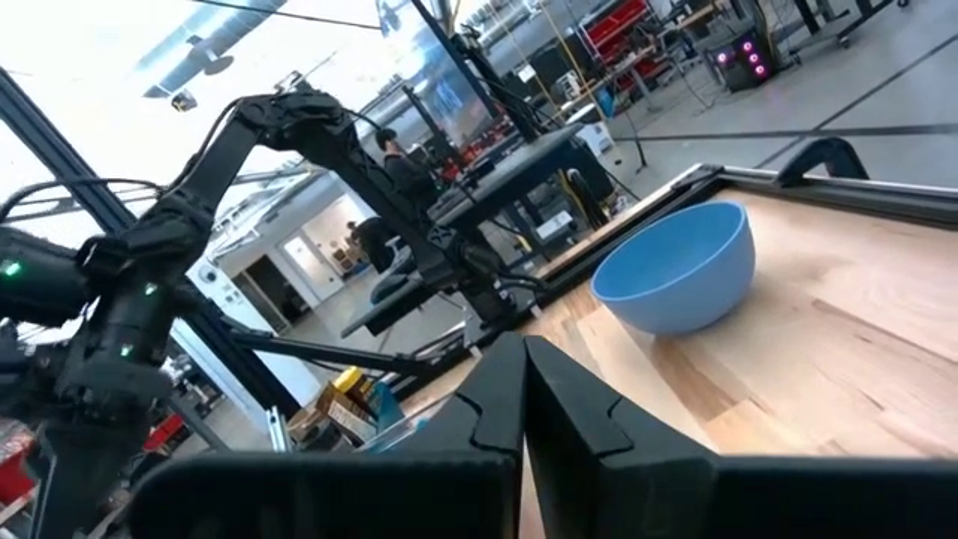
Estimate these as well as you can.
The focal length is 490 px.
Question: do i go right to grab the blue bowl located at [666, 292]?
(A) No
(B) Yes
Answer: B

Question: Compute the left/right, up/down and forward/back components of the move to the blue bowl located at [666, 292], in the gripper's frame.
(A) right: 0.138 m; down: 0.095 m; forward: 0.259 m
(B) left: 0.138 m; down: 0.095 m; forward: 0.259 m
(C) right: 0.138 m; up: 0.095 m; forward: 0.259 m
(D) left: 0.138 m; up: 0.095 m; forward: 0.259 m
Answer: A

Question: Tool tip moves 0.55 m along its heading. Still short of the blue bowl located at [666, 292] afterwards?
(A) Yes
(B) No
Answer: B

